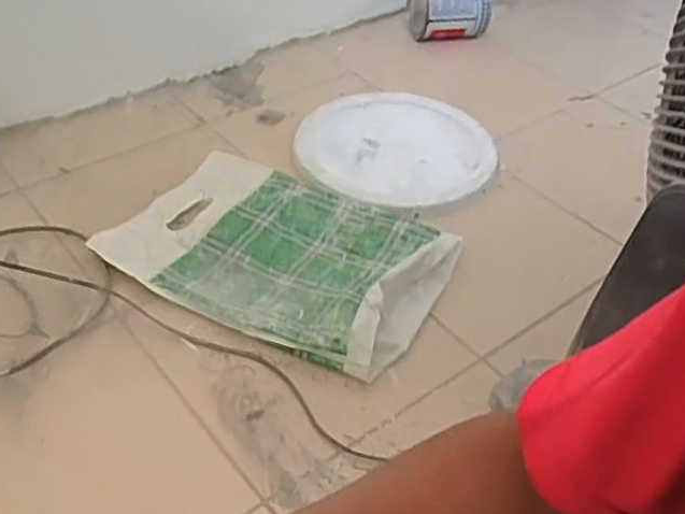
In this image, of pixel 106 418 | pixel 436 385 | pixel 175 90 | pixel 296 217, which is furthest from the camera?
pixel 175 90

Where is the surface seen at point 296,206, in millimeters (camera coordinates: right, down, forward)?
(-65, -70, 1063)

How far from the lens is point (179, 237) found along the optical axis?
3.308 feet

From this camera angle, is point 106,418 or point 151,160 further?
point 151,160

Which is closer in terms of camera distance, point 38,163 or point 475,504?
point 475,504

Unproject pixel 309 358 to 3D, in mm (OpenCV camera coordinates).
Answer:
(-37, 114, 856)

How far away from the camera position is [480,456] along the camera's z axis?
42.1cm

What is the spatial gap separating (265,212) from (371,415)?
13.81 inches

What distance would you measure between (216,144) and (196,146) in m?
0.035

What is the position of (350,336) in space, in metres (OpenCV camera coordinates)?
(0.008, 0.086, 0.829)

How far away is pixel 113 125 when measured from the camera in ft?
3.969

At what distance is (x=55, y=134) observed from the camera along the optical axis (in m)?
1.188

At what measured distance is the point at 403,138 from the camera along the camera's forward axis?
1194 mm

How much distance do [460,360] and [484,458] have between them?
0.463 m

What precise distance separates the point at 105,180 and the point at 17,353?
364 millimetres

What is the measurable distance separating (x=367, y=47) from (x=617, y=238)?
0.631 m

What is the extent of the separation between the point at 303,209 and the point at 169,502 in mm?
469

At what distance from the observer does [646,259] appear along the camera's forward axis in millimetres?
566

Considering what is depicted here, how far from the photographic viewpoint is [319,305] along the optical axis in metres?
0.898

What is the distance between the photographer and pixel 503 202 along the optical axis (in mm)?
1110

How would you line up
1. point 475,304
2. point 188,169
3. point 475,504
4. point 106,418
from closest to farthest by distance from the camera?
point 475,504 < point 106,418 < point 475,304 < point 188,169

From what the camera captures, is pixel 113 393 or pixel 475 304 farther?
pixel 475 304

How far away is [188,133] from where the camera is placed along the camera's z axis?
122.8 cm
